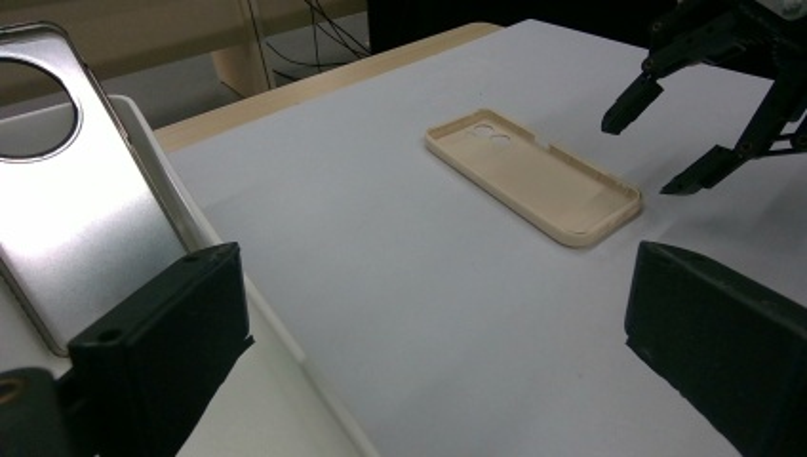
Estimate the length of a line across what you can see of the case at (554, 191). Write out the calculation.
Actual size ≈ 17.3 cm
Opposite edges: (437, 128), (619, 227)
Size in pixels = √((619 - 437)² + (227 - 128)²) = 207 px
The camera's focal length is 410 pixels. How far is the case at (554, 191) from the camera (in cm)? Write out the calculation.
Distance from the camera = focal length × actual size / size in pixels = 410 × 17.3 / 207 = 34.3 cm
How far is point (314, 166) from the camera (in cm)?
34.8
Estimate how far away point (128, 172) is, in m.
0.233
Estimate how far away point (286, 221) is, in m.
0.296
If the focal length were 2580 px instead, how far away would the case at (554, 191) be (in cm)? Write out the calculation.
Distance from the camera = focal length × actual size / size in pixels = 2580 × 17.3 / 207 = 215.6 cm
